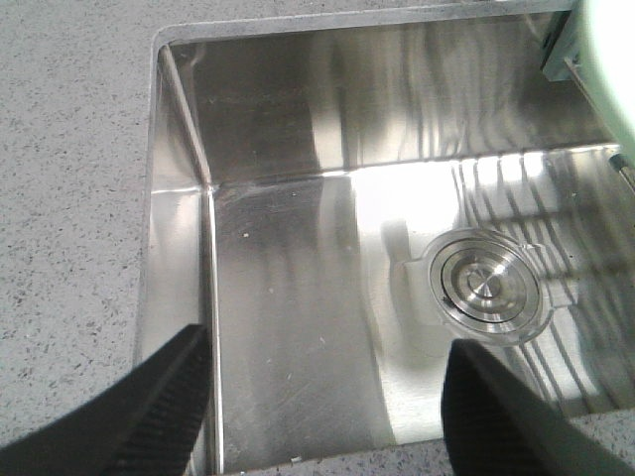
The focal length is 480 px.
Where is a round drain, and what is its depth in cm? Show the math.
Pixel: (483, 282)
Edge pixels: (430, 278), (539, 285)
Span in pixels = √((539 - 430)² + (285 - 278)²) = 109 px
Real span ≈ 11.3 cm
Depth = focal length × real span / span in pixels = 480 × 11.3 / 109 = 49.8 cm
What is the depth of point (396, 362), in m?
0.454
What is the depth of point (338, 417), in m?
0.424
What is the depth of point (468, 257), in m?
0.522
